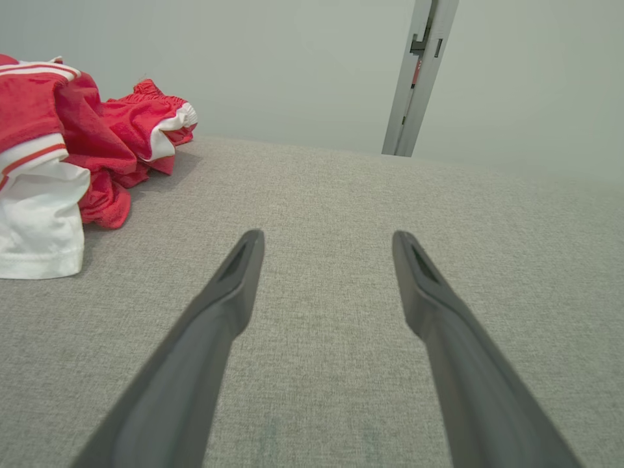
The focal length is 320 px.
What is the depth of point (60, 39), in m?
0.586
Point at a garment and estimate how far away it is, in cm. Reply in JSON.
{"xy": [51, 148], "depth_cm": 19.3}
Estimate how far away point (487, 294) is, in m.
0.237
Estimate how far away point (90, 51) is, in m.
0.602
